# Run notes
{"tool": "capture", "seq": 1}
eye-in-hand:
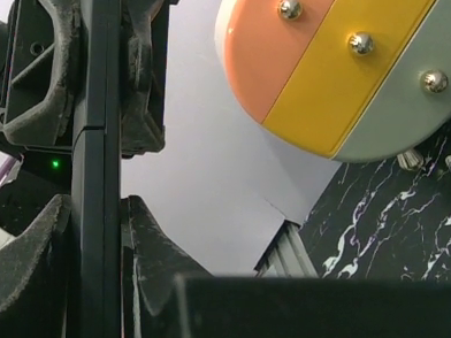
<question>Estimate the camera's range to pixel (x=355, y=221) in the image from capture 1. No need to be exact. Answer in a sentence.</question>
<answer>The distance between the lens and pixel (x=355, y=221) in the image from capture 1 is 637 millimetres.</answer>
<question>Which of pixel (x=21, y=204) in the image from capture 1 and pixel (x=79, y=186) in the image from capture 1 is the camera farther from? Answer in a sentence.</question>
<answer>Looking at pixel (x=21, y=204) in the image from capture 1 and pixel (x=79, y=186) in the image from capture 1, the one further back is pixel (x=21, y=204) in the image from capture 1.</answer>
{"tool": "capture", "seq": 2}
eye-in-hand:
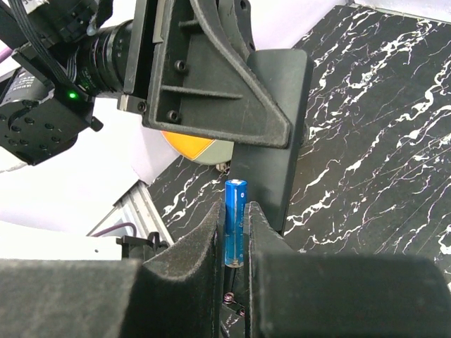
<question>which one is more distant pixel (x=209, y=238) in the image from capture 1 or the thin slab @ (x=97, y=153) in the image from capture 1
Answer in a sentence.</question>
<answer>Between pixel (x=209, y=238) in the image from capture 1 and the thin slab @ (x=97, y=153) in the image from capture 1, the more distant from the lens is pixel (x=209, y=238) in the image from capture 1.</answer>
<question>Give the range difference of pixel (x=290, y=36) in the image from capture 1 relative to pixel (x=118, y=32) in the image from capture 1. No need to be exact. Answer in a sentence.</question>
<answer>The distance from the camera to pixel (x=290, y=36) in the image from capture 1 minus the distance to pixel (x=118, y=32) in the image from capture 1 comes out to 343 millimetres.</answer>
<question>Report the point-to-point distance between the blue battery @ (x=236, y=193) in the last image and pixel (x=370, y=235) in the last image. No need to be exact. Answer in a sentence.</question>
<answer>As the crow flies, the blue battery @ (x=236, y=193) in the last image to pixel (x=370, y=235) in the last image is 379 millimetres.</answer>
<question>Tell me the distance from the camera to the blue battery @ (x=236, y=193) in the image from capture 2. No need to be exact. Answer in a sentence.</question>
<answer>The blue battery @ (x=236, y=193) in the image from capture 2 lies at roughly 141 millimetres from the camera.</answer>
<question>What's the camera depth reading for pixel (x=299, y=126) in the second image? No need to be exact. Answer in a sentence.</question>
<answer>In camera coordinates, pixel (x=299, y=126) in the second image has a depth of 153 millimetres.</answer>
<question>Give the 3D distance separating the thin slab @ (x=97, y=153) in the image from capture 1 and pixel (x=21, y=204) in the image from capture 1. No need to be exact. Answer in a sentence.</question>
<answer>The distance separating the thin slab @ (x=97, y=153) in the image from capture 1 and pixel (x=21, y=204) in the image from capture 1 is roughly 214 millimetres.</answer>
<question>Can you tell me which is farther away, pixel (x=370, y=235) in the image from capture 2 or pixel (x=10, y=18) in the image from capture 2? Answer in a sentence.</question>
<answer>Of pixel (x=370, y=235) in the image from capture 2 and pixel (x=10, y=18) in the image from capture 2, the more distant from the viewpoint is pixel (x=370, y=235) in the image from capture 2.</answer>
